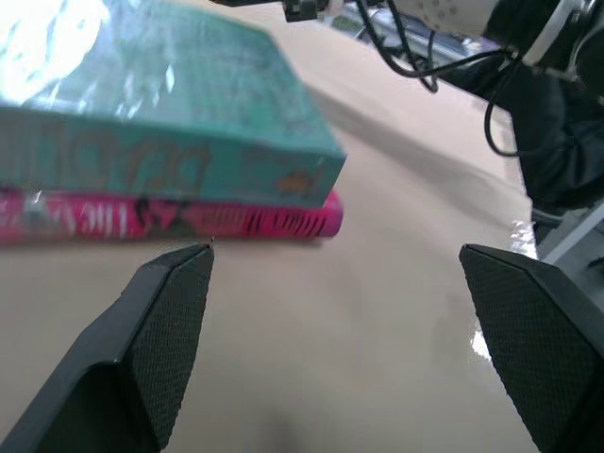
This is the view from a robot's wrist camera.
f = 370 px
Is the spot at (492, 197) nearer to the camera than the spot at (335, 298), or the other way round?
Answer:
The spot at (335, 298)
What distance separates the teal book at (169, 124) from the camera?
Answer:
Approx. 13.6cm
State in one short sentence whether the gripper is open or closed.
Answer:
The gripper is open.
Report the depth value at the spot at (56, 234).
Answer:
Approx. 14.4cm
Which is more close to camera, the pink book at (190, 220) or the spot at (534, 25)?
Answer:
The pink book at (190, 220)
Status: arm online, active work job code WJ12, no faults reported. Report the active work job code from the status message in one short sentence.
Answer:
The active work job code is WJ12.
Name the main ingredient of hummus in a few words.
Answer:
Chickpeas
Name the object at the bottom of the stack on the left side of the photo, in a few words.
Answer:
A pink book
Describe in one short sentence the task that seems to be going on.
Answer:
The robot seems to be handling or stacking books on a table.
